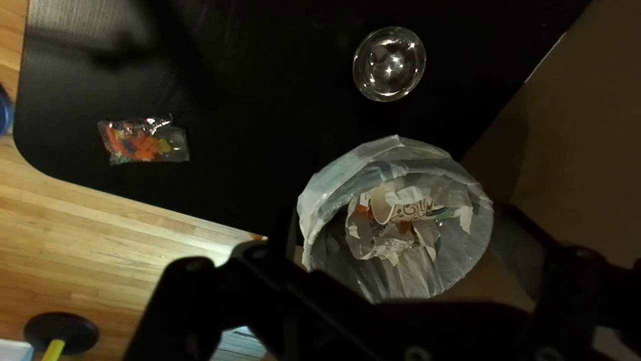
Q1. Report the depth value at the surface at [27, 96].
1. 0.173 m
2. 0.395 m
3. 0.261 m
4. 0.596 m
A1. 4. 0.596 m

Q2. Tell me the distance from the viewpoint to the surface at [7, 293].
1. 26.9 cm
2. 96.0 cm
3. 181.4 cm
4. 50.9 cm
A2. 3. 181.4 cm

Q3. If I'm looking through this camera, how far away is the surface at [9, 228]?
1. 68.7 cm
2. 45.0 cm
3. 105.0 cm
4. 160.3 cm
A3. 4. 160.3 cm

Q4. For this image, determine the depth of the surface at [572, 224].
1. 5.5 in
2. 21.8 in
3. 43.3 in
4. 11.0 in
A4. 2. 21.8 in

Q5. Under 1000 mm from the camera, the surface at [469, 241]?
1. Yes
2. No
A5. 1. Yes

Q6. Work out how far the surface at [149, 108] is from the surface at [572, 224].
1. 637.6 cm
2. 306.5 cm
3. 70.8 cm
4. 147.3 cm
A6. 3. 70.8 cm

